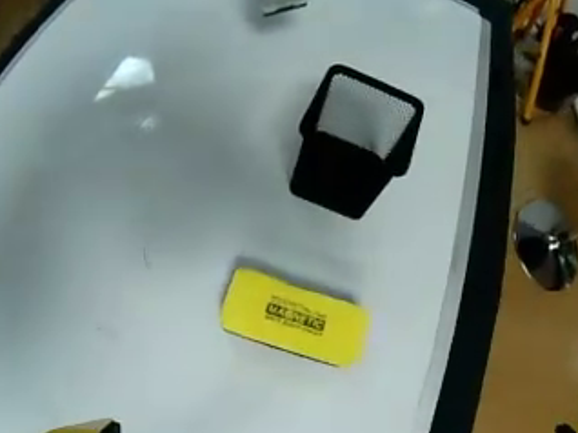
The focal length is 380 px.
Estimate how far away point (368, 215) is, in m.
0.349
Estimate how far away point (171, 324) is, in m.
0.285
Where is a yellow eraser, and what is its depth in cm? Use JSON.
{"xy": [266, 310], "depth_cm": 28.0}
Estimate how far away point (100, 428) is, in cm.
8.1
